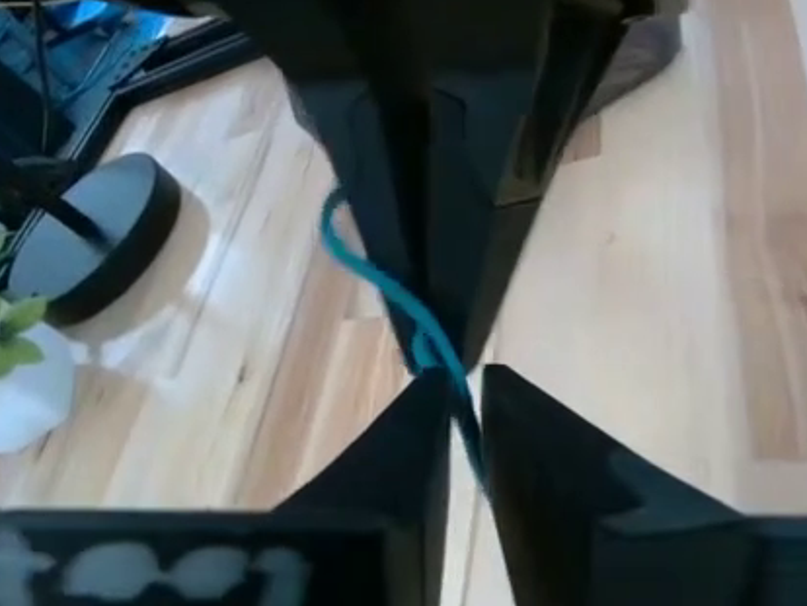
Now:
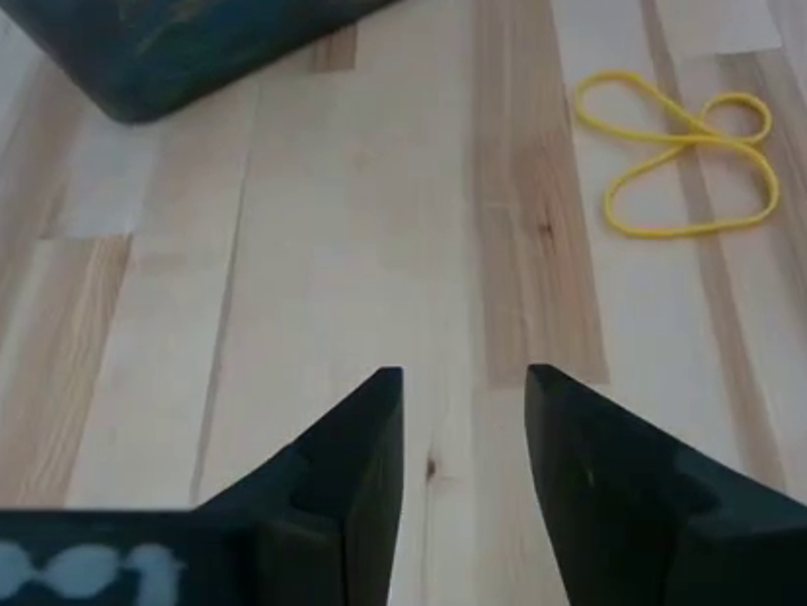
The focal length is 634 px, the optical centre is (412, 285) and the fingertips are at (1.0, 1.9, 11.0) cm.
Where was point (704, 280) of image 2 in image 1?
out of view
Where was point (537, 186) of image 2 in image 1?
[797, 256]
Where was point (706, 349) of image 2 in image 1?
out of view
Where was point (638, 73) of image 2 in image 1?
out of view
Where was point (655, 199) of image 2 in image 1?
out of view
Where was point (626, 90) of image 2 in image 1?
out of view
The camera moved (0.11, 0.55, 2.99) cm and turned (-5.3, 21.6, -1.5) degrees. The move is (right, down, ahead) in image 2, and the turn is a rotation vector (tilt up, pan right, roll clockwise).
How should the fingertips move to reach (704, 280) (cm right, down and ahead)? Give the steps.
Same point in image 1: out of view, so can't triangulate
Depth ≈ 21.0 cm
Right of the camera = (x − centre x) × depth / focal length = (704 − 412) × 21.0 / 634 = 9.7 cm
Down from the camera = (y − centre y) × depth / focal length = (280 − 285) × 21.0 / 634 = -0.2 cm
Offset = (right, down, depth) − fingertips = (9.7, -0.2, 21.0) − (1.0, 1.9, 11.0) = (8.7, -2.1, 10.0) cm
Would closing now pinch that exact spot? no
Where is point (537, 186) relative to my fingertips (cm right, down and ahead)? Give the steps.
Same point in image 1: (797, 256)
Lens distortion: small
Without the rotation = (797, 256) rotated by (5.3, -21.6, 1.5) degrees = (523, 210)
Shift in y = 210 − 186 = 24 px
Pixels from centre = 210 − 285 = -75 px
Depth = (focal length × move down − pixels from centre × move ahead) / shift = (634 × 0.55 − (-75) × 2.99) / 24 = (348.7 − (-224.25)) / 24 = 572.95 / 24 = 23.9 cm
Right of the camera = (x − centre x) × depth / focal length = (537 − 412) × 23.9 / 634 = 4.7 cm
Down from the camera = (y − centre y) × depth / focal length = (186 − 285) × 23.9 / 634 = -3.7 cm
Offset = (right, down, depth) − fingertips = (4.7, -3.7, 23.9) − (1.0, 1.9, 11.0) = (3.7, -5.6, 12.9) cm
Would closing now pinch that exact spot? no
